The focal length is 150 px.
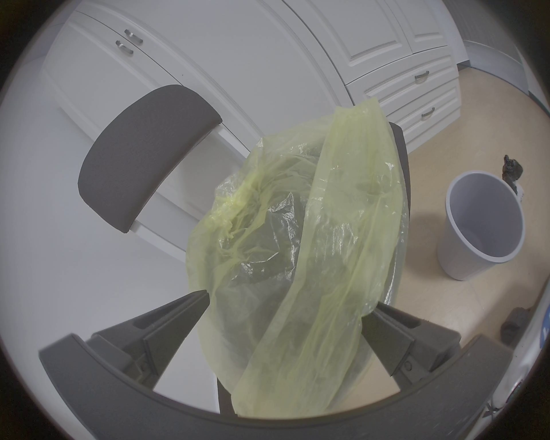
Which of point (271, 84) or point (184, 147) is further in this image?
point (271, 84)

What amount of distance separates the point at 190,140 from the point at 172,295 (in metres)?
0.638

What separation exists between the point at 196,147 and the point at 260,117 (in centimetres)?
23.8

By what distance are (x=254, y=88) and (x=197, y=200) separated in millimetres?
473

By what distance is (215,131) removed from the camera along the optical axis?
36.4 centimetres

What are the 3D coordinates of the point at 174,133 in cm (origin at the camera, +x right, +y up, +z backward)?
(-23.7, 20.6, -27.8)

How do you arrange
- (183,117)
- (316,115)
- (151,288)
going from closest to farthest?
1. (183,117)
2. (316,115)
3. (151,288)

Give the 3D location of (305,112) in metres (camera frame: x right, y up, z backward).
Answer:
(0.100, 0.353, -0.416)

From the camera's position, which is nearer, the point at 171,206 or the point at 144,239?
the point at 144,239

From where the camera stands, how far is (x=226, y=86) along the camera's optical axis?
0.333 m

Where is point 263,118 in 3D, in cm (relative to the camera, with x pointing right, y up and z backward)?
(-3.7, 32.6, -41.6)

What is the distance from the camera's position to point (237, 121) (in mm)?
412

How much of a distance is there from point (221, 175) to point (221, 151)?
0.095 meters

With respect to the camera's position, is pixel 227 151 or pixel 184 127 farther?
pixel 227 151

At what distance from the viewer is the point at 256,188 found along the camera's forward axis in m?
0.257

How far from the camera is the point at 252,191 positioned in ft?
0.855

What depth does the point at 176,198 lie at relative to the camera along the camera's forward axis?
1.845 feet

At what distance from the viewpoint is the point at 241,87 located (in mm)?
342

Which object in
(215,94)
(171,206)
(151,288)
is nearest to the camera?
(215,94)

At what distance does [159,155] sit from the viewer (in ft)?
0.875

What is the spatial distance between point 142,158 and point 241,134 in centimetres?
30.5

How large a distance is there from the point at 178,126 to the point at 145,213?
1.862 ft

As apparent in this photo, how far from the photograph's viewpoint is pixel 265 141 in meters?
0.239
